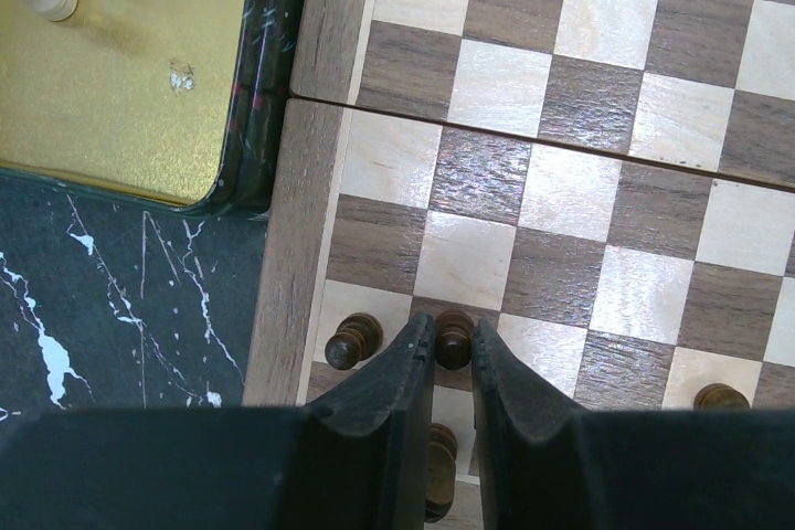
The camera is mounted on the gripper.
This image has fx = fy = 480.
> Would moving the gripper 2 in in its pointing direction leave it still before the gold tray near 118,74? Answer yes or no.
Yes.
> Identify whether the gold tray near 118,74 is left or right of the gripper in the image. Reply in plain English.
To grasp the gold tray near 118,74, the jaws have to slide left.
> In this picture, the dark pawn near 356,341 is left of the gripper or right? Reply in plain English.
To reach the dark pawn near 356,341, the hand has to go left.
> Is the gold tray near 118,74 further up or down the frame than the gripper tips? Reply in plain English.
The gold tray near 118,74 is further up in the frame.
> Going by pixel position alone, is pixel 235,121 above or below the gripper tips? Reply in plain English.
Pixel 235,121 appears above the gripper tips in the image.
